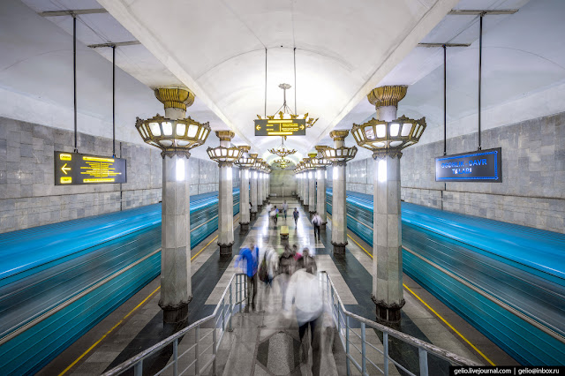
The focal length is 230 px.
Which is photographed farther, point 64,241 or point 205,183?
point 205,183

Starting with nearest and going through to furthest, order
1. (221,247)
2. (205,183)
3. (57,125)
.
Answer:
(57,125) < (221,247) < (205,183)

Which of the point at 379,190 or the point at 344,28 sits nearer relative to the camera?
the point at 344,28

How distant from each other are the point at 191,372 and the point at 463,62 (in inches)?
352

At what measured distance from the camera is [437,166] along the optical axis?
5.04 metres

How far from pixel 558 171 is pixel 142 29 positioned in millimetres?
9047

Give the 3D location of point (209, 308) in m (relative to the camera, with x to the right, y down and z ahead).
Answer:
(-1.92, 3.17, 6.08)

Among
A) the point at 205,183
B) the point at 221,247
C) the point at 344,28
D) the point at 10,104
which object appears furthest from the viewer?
the point at 205,183

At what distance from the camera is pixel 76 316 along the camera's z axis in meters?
4.80

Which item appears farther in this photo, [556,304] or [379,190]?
[379,190]

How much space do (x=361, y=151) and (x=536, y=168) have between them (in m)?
13.5

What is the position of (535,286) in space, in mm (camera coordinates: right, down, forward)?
(4161, 1619, 3805)

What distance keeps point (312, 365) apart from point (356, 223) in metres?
11.3

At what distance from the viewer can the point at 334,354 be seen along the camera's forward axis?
13.5ft

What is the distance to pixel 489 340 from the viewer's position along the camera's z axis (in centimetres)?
473

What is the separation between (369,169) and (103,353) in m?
19.0

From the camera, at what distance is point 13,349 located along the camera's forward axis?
3555mm

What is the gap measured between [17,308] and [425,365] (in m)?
5.75

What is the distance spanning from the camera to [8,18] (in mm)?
4039

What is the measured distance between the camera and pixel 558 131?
5.37 m

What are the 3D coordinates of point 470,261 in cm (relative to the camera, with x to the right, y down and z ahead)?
(432, 170, 532)

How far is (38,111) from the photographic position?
635cm

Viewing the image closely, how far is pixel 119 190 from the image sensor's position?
30.8 feet
